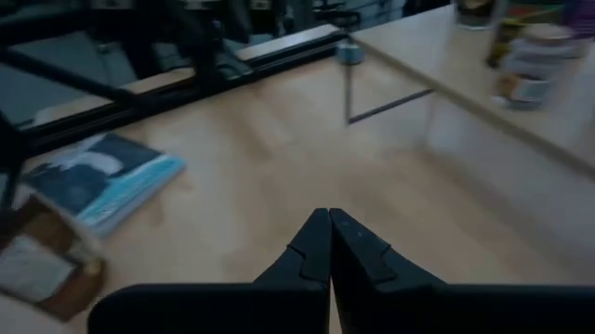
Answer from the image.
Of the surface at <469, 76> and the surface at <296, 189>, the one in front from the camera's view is the surface at <469, 76>.
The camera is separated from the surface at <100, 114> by 0.586 m.
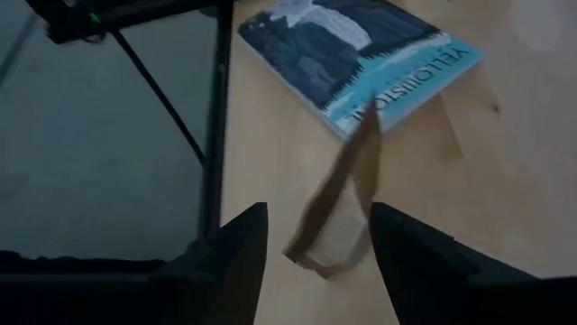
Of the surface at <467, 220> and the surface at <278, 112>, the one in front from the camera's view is the surface at <467, 220>.
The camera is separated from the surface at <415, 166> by 0.236 m.
